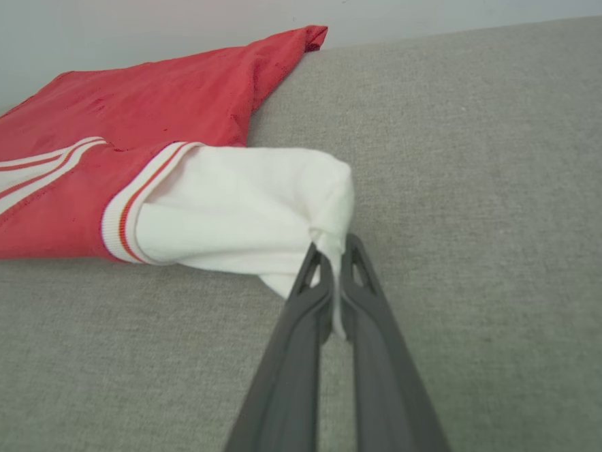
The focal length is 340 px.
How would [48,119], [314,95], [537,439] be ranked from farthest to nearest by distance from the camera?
[48,119], [314,95], [537,439]

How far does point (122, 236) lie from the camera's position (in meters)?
0.140

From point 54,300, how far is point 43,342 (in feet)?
0.073

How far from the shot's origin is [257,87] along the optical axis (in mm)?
249

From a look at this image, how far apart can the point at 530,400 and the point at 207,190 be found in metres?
0.146

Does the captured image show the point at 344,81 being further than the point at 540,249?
Yes

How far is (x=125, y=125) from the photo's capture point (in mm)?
247

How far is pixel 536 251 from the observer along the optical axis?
0.443 feet

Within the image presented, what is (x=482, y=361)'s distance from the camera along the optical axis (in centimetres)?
11.8

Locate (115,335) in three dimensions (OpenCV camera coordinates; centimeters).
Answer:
(-8.6, 5.1, 16.1)

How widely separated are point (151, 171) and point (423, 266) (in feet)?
0.417

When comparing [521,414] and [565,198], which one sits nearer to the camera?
[521,414]

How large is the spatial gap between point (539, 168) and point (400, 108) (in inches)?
3.55

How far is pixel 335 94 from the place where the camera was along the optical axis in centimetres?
23.4

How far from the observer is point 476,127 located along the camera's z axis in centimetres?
18.4

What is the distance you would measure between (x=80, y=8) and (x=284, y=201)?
508mm

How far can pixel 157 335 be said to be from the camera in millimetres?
155

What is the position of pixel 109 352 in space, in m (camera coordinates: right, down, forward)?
(-0.087, 0.057, 0.157)

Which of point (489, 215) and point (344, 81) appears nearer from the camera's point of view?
point (489, 215)

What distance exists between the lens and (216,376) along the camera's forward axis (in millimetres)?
139

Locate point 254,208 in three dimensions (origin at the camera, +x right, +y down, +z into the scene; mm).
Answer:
(-18, -7, 131)

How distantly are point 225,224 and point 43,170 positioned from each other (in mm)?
137

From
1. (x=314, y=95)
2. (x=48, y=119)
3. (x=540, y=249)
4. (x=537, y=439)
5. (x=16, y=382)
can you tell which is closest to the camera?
(x=537, y=439)
